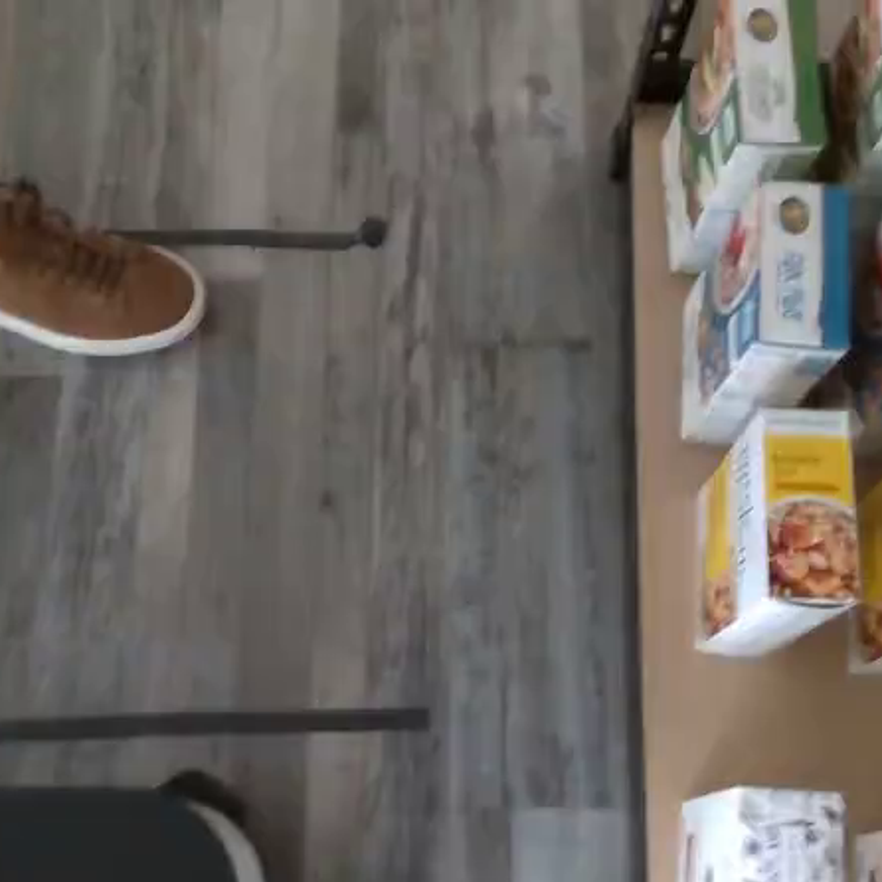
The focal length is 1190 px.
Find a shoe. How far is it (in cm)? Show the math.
Position in the image: (72, 287)
Edge pixels: (27, 337), (68, 219)
Apparent span = sqrt((68 - 27)^2 + (337 - 219)^2) = 125 px
Real span: about 11.6 cm
Distance from the camera = focal length * real span / apparent span = 1190 * 11.6 / 125 = 110.4 cm
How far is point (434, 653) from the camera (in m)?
1.05
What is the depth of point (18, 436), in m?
1.12
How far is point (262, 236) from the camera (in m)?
1.18
